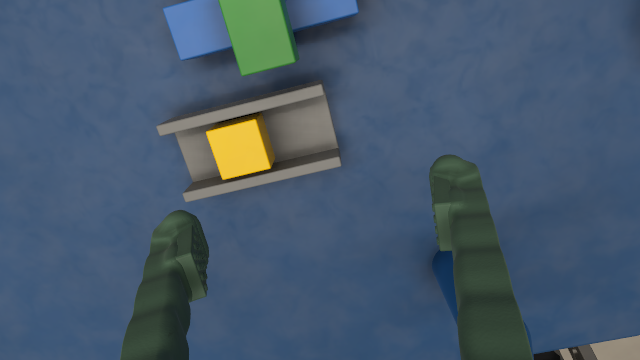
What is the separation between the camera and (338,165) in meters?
0.43

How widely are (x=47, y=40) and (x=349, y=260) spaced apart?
1.413 feet

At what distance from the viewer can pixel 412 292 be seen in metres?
0.54

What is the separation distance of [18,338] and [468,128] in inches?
26.58

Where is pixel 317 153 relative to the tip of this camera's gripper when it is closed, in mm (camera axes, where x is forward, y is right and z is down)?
(290, -1, -43)

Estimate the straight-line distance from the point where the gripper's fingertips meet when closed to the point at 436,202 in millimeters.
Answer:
57

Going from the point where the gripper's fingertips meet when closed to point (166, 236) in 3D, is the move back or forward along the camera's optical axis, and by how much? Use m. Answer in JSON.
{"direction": "back", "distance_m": 0.019}

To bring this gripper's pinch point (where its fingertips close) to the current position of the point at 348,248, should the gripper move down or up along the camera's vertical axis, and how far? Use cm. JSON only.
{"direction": "down", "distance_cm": 7.6}

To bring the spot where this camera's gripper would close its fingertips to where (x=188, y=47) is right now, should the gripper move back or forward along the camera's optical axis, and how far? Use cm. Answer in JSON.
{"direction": "forward", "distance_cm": 21.9}

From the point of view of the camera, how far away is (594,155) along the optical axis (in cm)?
47.2

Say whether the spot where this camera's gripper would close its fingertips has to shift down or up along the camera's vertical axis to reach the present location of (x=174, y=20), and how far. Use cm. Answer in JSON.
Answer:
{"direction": "up", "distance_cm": 16.4}

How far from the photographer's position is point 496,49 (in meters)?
0.43

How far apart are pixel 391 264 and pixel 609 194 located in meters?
0.28

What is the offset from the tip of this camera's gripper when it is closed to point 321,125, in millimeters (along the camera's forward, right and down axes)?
(285, 3, -74)

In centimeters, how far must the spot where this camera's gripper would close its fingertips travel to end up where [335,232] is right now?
34.4

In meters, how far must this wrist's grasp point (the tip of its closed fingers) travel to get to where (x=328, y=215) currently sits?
0.33

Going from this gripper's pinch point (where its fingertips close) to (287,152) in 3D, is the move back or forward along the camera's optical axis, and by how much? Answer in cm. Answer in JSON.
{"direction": "forward", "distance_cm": 29.6}

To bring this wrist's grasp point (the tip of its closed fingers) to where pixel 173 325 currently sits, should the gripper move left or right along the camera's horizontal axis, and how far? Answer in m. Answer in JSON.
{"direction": "left", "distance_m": 0.036}

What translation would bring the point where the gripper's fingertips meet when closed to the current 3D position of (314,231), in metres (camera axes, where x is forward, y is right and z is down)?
(0.339, -0.005, 0.053)

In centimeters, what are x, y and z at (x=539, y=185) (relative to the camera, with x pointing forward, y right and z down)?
(48.6, 26.4, 0.7)
